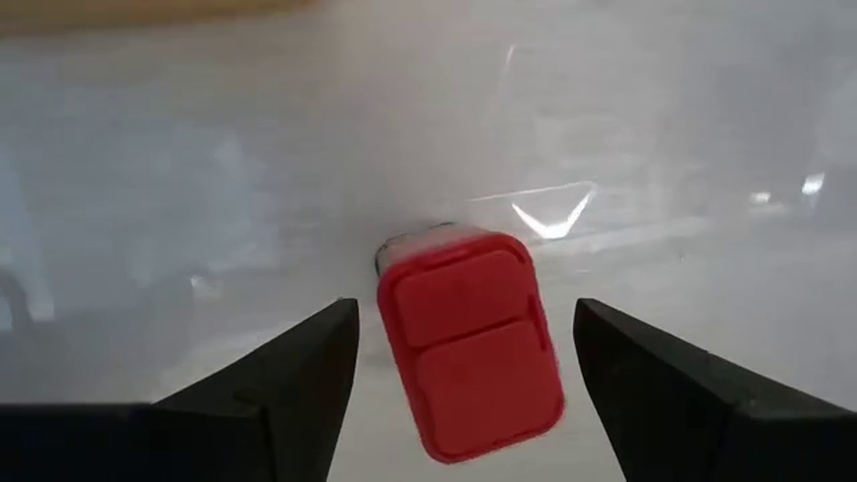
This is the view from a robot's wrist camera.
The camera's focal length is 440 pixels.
the red spice box real width:
45 mm.
the red spice box end-to-end length:
63 mm.
